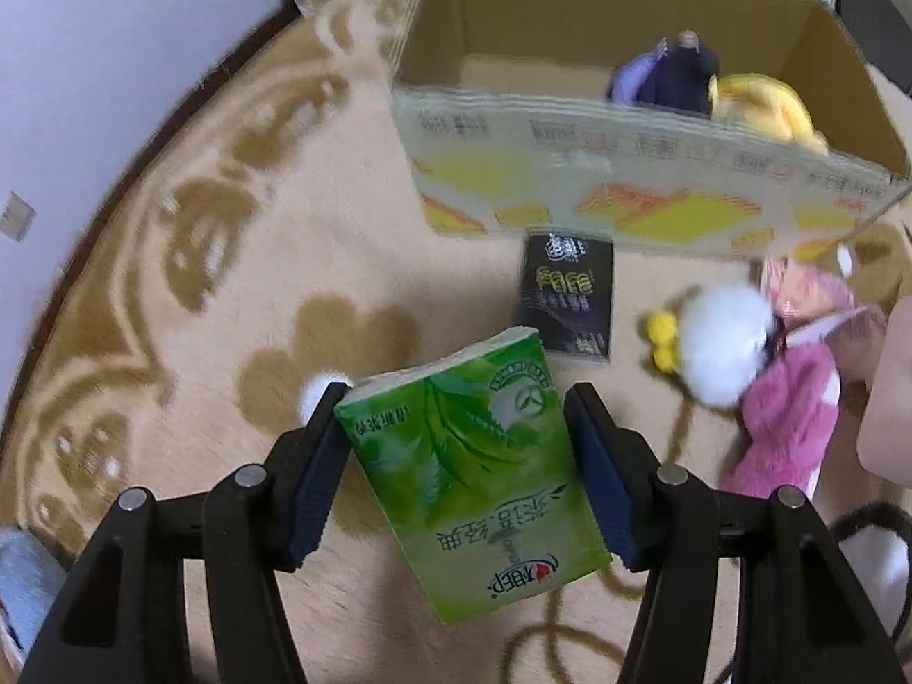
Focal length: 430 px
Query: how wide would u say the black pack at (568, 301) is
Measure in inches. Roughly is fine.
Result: Roughly 2 inches.
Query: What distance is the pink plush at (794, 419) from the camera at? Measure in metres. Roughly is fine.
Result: Its depth is about 0.14 metres.
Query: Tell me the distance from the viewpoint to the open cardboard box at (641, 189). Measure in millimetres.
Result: 167 millimetres or so.
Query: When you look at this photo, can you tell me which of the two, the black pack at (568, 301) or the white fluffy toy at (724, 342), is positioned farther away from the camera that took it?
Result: Farther: the black pack
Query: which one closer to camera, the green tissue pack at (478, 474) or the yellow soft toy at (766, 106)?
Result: The green tissue pack, I think.
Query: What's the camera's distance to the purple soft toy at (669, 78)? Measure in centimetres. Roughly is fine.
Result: Roughly 16 centimetres from the viewpoint.
